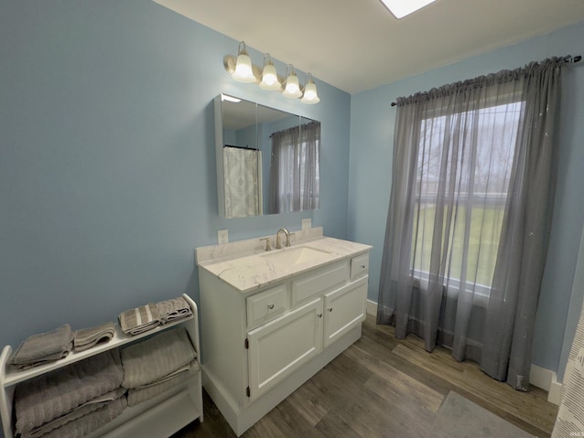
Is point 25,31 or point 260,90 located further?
point 260,90

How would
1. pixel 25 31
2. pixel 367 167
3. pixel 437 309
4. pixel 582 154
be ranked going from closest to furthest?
pixel 25 31
pixel 582 154
pixel 437 309
pixel 367 167

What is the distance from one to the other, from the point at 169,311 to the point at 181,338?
0.25 m

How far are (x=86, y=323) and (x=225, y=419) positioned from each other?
3.19 ft

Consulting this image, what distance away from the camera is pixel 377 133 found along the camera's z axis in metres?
2.36

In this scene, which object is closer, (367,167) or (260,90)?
(260,90)

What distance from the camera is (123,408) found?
1.10 metres

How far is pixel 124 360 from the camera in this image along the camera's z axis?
1205 mm

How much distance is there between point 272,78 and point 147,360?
73.1 inches

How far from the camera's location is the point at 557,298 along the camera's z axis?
154cm

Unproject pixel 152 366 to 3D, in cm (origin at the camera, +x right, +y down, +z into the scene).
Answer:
(-73, 77, 120)

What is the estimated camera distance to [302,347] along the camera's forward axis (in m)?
1.54

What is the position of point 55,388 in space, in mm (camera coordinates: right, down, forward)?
(-1020, 730, 994)

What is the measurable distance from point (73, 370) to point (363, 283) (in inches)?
75.3

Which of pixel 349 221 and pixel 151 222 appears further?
pixel 349 221

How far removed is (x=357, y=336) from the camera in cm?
215

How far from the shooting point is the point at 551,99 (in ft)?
4.73

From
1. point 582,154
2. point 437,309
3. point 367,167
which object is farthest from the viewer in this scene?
point 367,167

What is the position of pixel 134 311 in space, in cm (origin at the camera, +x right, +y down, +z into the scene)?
(-87, 51, 127)

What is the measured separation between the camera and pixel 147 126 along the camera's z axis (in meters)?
1.33

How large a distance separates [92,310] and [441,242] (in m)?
2.43

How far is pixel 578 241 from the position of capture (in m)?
1.45

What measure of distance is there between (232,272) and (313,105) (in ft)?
5.54
